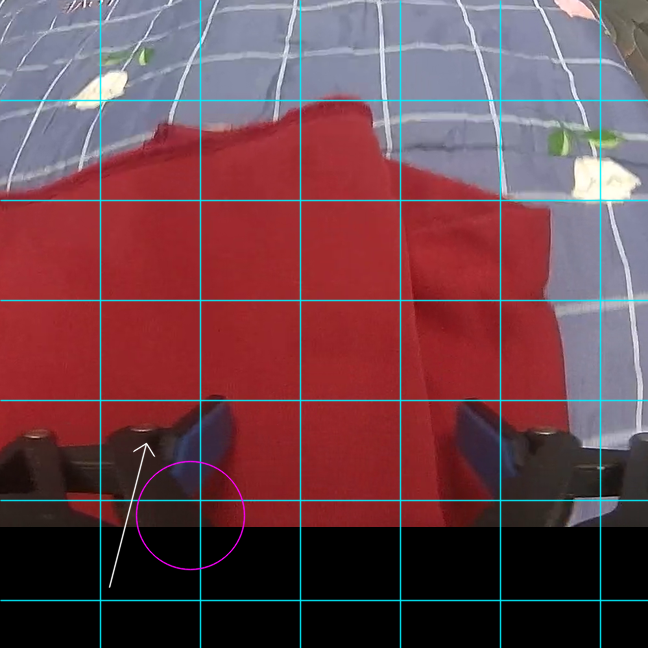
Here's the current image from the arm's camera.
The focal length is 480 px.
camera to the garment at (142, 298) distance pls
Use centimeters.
roughly 21.2 centimeters

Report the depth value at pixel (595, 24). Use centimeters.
roughly 32.6 centimeters

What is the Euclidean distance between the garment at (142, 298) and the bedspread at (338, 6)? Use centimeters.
roughly 27.2 centimeters

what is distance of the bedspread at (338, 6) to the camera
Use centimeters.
roughly 34.5 centimeters

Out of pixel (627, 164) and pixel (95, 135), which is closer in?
pixel (627, 164)

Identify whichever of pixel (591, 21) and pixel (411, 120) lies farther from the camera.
pixel (591, 21)

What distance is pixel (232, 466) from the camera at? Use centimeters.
roughly 16.7 centimeters

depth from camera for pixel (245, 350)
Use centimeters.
roughly 19.2 centimeters

